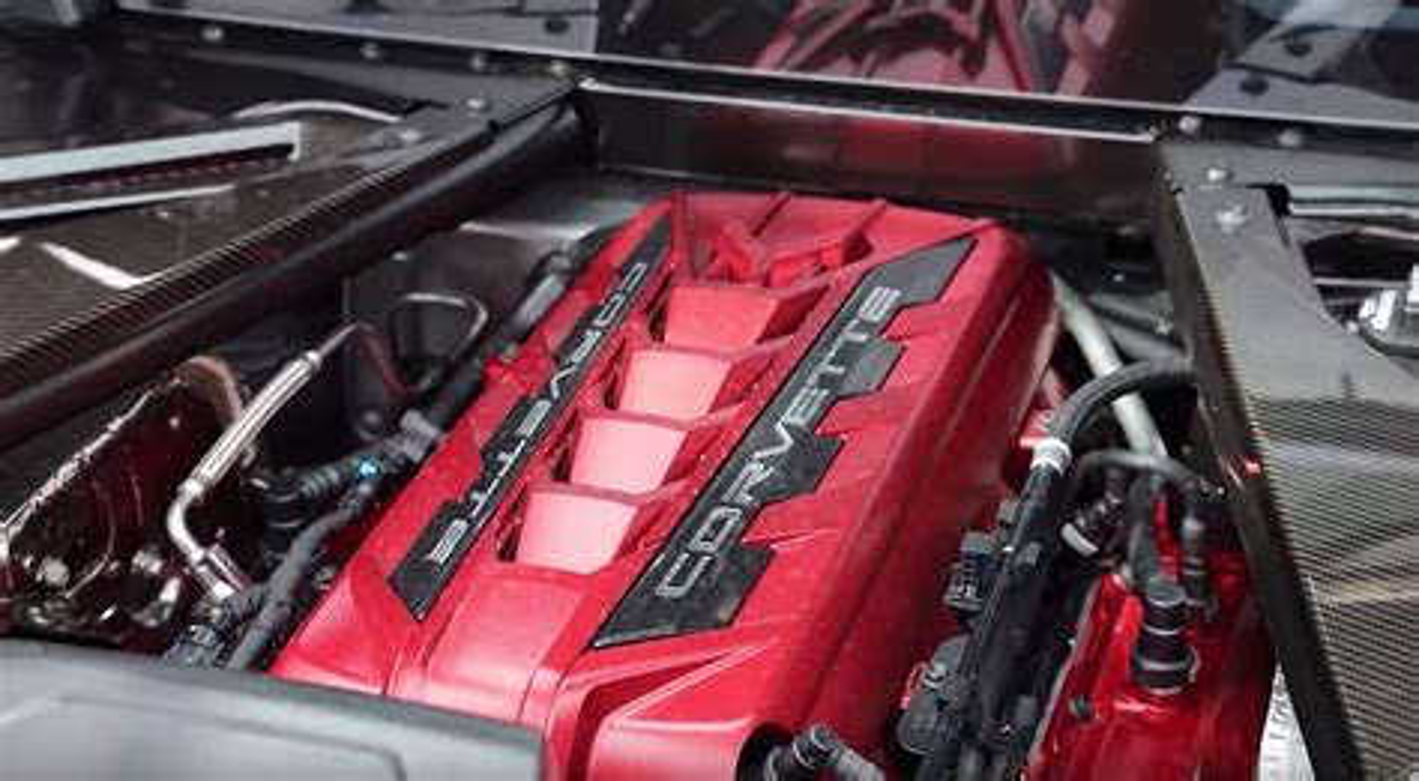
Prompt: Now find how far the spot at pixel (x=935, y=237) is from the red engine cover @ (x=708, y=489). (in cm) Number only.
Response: 34.3

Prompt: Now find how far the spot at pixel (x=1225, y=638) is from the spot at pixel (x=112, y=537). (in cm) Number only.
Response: 70.3

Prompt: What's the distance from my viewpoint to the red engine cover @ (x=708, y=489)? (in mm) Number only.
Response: 1677

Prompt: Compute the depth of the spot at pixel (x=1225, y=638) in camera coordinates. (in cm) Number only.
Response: 176.9

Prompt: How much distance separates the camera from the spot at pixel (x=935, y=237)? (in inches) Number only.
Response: 76.1

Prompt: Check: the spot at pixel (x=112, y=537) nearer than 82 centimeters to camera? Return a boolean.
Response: False

